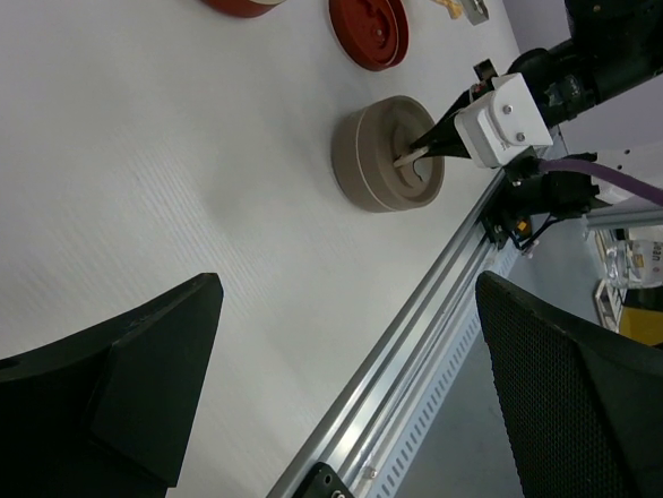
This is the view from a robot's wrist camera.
left or right of the jaws: the red lid
Tell me briefly. Looks like right.
The red lid: still ahead of the fingertips after they advance 30 centimetres in the direction they face? Write 1 for yes and 0 for no. 1
